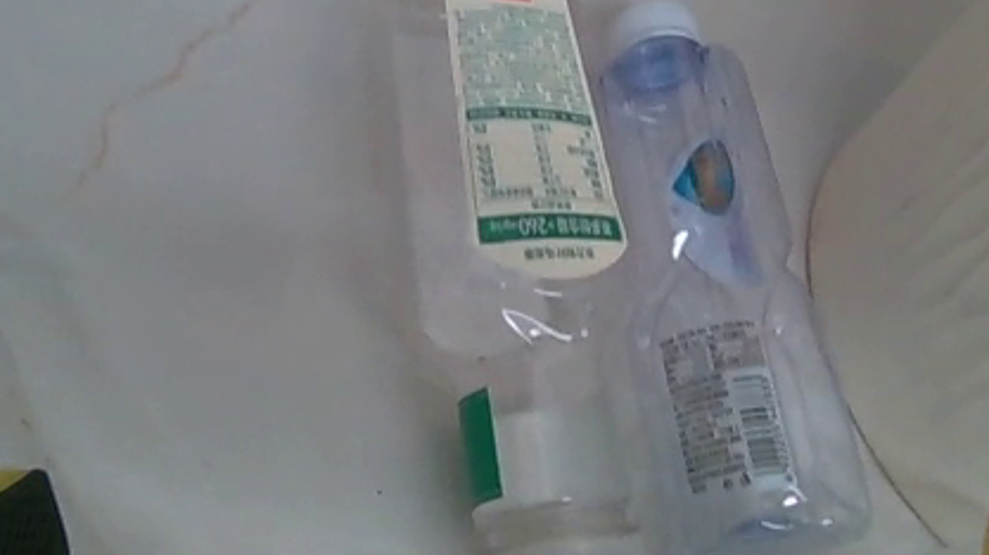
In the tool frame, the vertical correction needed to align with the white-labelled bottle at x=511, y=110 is 2.1 cm down.
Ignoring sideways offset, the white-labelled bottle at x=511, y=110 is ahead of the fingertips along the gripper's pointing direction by 15.9 cm.
